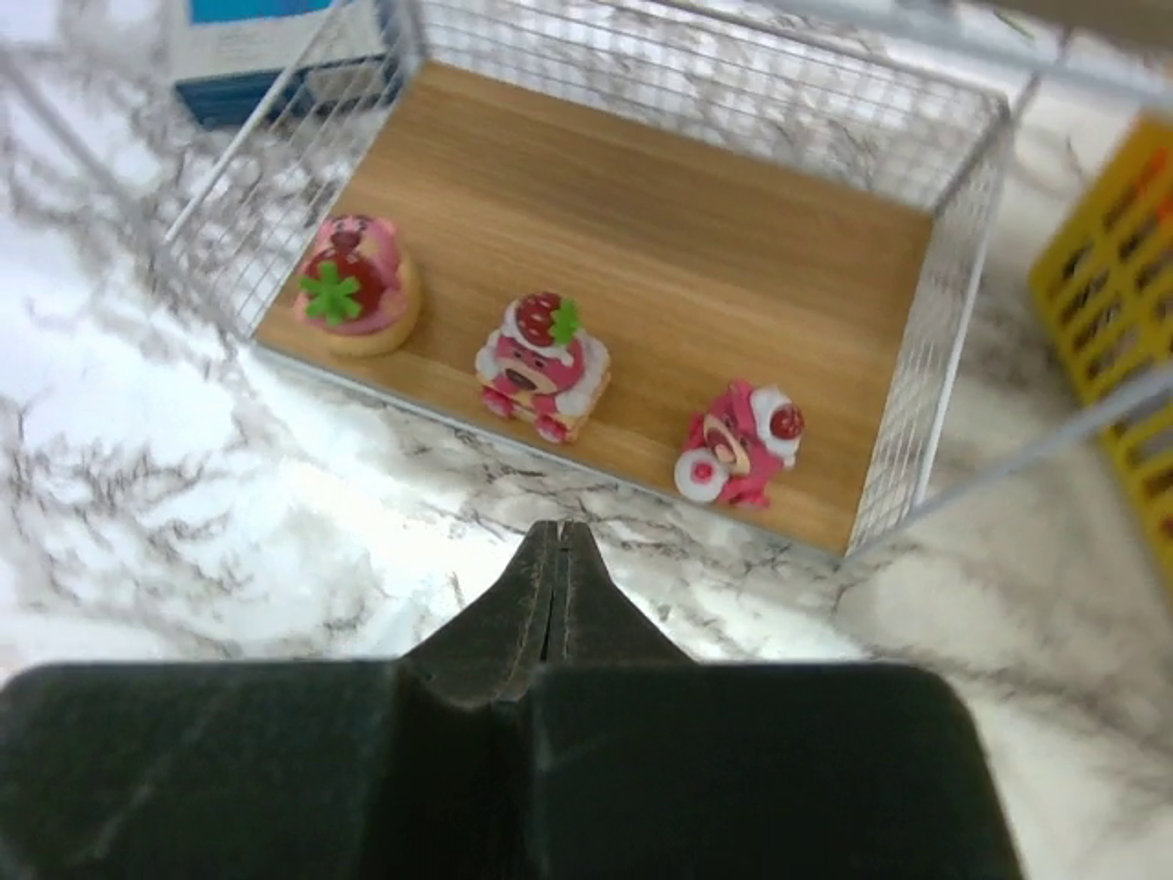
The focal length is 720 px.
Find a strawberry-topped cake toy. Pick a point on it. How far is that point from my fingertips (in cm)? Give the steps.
Where the fingertips would meet: pixel (561, 539), depth ≈ 14.9 cm
Strawberry-topped cake toy: pixel (543, 371), depth ≈ 28.4 cm
Forward = object depth − fingertip depth = 28.4 − 14.9 = 13.5 cm
Right of the fingertips ≈ -1.3 cm
Down from the fingertips ≈ -4.8 cm
Straight-line distance = √(forward² + right² + down²) = √(13.5² + (-1.3)² + (-4.8)²) = 14.4 cm
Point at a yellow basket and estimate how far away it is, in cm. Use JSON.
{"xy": [1102, 279], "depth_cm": 30.7}
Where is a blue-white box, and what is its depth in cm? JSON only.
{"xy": [230, 46], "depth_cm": 37.7}
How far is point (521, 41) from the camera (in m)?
0.422
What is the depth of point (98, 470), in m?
0.330
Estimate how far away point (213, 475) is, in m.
0.330
